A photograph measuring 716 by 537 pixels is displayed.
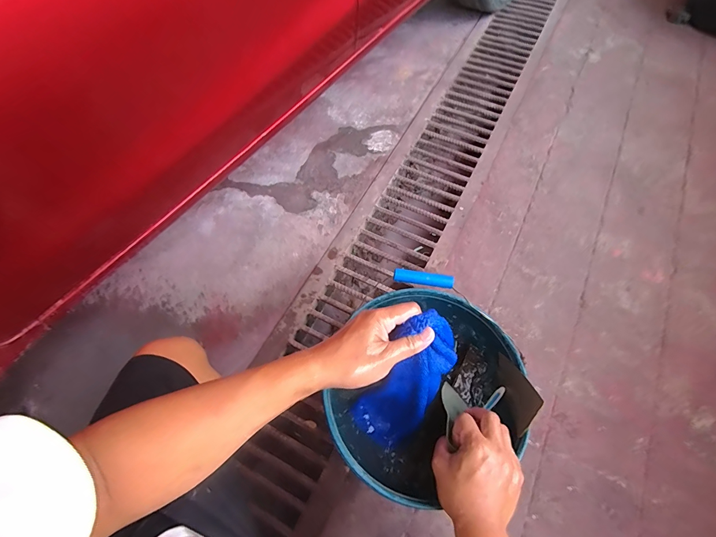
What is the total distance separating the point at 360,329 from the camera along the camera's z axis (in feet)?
1.213

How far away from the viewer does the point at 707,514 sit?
68.5 cm

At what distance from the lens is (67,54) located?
2.223ft

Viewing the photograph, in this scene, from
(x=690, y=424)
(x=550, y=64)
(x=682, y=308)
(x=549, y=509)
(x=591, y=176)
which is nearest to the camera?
(x=549, y=509)

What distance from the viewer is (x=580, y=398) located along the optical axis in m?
0.788

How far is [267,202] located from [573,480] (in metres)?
1.084

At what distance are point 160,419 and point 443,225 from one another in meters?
0.908

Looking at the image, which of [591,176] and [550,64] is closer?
[591,176]

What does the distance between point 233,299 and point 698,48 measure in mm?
2179

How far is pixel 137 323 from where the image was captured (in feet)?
3.155

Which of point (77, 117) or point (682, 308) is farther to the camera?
point (682, 308)

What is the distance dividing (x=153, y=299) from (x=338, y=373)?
0.847 m

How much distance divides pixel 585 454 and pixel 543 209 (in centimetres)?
67.4

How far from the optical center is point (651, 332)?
86.5 cm

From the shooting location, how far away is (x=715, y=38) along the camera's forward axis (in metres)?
1.532

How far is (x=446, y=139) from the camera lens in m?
1.368

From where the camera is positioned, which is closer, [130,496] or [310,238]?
[130,496]

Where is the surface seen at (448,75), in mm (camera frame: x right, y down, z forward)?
(372, -794, 1396)

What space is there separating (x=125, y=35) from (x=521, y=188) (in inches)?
43.99

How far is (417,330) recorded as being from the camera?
37.5cm

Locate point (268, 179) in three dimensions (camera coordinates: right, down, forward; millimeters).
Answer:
(-317, -315, 1196)

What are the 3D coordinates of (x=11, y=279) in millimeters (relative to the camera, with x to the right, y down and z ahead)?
(-579, 18, 567)

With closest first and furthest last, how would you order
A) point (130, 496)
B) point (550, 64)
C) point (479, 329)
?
1. point (130, 496)
2. point (479, 329)
3. point (550, 64)
